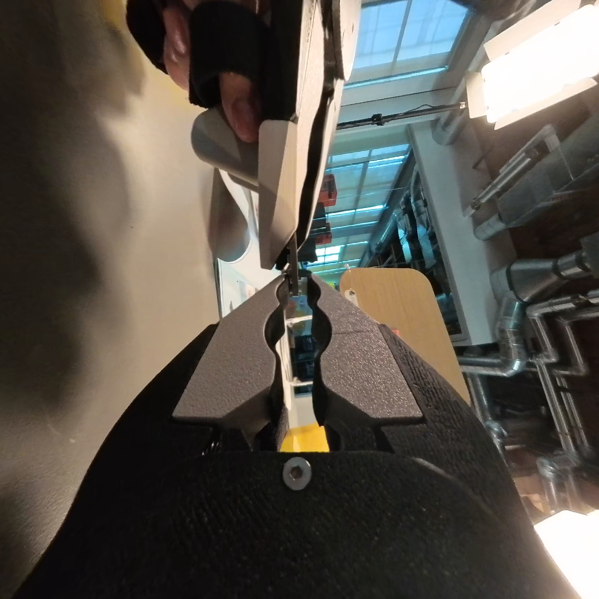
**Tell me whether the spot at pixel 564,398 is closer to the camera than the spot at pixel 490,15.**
no

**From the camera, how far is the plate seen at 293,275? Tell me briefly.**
It's 13.3 cm away.

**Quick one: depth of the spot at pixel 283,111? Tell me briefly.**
About 9.5 cm.

